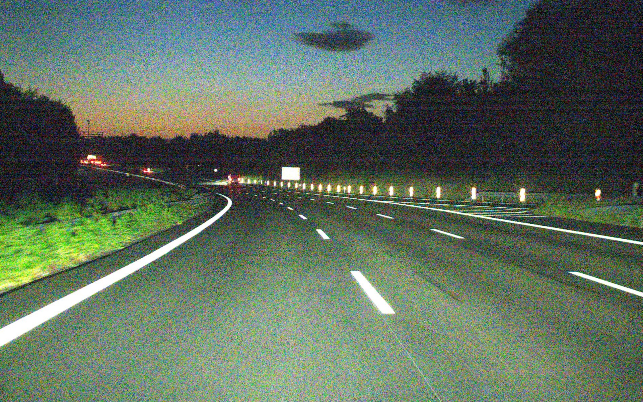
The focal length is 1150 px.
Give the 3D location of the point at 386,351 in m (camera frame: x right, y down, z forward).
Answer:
(0.61, 1.39, 10.36)

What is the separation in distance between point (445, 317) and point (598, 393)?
479 centimetres

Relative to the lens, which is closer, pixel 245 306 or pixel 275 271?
pixel 245 306

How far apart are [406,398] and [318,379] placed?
94cm

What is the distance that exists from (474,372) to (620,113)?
196 ft

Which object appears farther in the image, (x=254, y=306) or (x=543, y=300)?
(x=543, y=300)

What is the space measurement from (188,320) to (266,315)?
0.97m

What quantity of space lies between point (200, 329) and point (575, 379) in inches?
171

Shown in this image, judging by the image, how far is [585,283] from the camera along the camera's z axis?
17409 mm

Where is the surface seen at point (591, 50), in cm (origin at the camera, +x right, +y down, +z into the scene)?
(1796, -961, 7582)

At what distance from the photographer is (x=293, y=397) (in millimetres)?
8266

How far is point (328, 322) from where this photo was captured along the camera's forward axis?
40.7 feet

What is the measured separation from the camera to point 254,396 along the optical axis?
8179 mm

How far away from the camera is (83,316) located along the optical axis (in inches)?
508

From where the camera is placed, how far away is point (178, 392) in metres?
8.35

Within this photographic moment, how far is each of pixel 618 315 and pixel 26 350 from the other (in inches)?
269

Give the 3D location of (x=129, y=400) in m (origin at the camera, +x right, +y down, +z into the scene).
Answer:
(-1.34, 1.43, 8.11)

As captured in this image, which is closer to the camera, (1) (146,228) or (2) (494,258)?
(2) (494,258)

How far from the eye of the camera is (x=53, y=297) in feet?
49.3

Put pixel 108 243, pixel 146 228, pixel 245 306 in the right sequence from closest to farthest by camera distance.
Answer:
pixel 245 306 < pixel 108 243 < pixel 146 228

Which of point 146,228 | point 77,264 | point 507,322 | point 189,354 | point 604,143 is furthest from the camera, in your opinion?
point 604,143

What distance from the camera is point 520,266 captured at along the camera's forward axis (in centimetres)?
2082

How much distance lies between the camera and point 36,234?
18982mm
